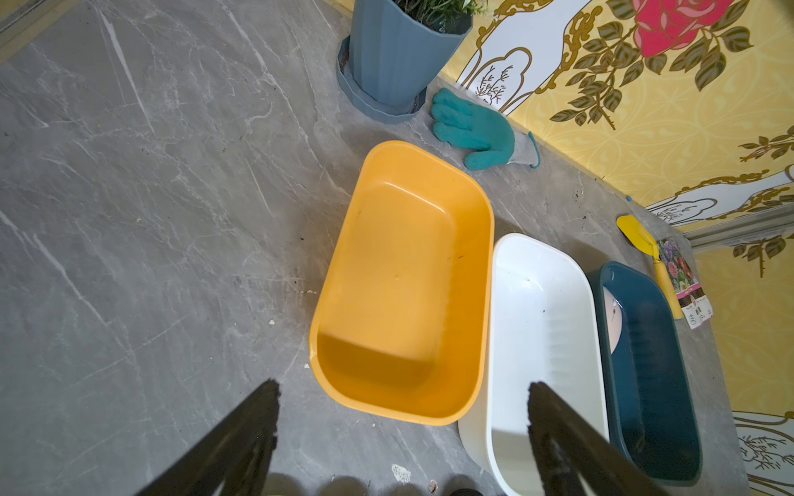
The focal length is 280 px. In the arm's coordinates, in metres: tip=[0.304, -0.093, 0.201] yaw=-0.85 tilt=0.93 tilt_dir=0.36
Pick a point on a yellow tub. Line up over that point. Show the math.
Yellow tub: at (398, 335)
Going straight down, the gripper lands at: (325, 377)
Gap right in the image ≈ 0.086 m
Gap up in the image ≈ 0.035 m
Image right, in the arm's axes = (cos(yaw), sin(yaw)) = (cos(-0.85), sin(-0.85)) = (0.660, -0.751)
Image up, in the arm's axes = (-sin(yaw), cos(yaw)) = (0.751, 0.660)
Move = gap right × image right + gap up × image up = 0.086 × (0.660, -0.751) + 0.035 × (0.751, 0.660) = (0.083, -0.041) m
Goal = tip + move = (0.304, -0.093) + (0.083, -0.041) = (0.387, -0.134) m
Distance to move = √(0.083² + (-0.041)²) = 0.093 m
Lined up to begin with (within 0.02 m)? 0.093 ≥ 0.02, so no
